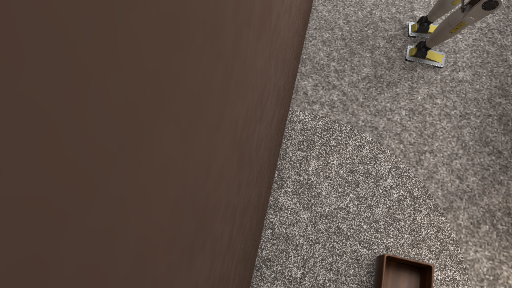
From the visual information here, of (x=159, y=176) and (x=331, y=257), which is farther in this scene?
(x=331, y=257)

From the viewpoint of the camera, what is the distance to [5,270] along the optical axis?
0.392ft

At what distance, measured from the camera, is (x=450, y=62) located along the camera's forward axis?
207.6cm

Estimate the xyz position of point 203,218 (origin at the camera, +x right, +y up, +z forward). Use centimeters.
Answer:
(-6.1, -8.7, 40.0)

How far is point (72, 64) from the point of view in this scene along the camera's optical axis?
13.2 centimetres

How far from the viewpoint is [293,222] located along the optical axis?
1.76m

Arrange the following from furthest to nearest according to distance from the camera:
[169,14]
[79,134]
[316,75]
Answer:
[316,75], [169,14], [79,134]

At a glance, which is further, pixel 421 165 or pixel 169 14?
pixel 421 165

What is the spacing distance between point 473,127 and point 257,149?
1.65 m

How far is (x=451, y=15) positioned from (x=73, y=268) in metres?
2.08

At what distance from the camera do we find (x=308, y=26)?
2.22 metres

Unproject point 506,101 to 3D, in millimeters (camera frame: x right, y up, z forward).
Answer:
(1434, 243, 1965)

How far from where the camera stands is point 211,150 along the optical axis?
373 mm

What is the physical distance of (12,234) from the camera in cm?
11.9

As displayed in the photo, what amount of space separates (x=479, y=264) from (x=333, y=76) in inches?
48.53

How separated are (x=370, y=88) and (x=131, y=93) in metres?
2.02

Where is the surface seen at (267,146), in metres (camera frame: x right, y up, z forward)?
(0.035, -0.008, 1.052)

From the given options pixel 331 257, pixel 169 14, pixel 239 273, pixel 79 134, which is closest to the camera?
pixel 79 134

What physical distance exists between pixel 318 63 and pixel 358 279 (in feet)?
4.07

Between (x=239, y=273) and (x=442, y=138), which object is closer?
(x=239, y=273)

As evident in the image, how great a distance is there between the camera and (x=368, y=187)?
1811 millimetres

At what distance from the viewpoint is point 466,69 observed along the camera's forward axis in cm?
205.4

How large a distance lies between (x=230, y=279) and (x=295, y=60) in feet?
3.65
